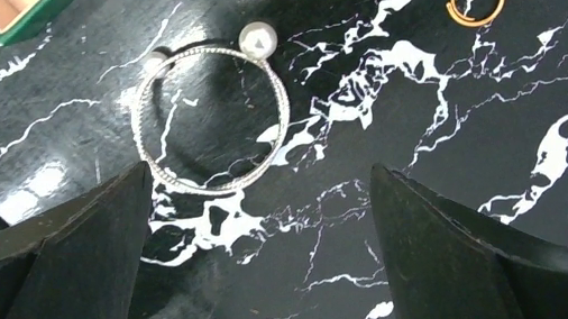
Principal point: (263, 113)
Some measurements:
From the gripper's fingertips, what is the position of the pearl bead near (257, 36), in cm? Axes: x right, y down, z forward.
(-0.1, -5.1, 3.0)
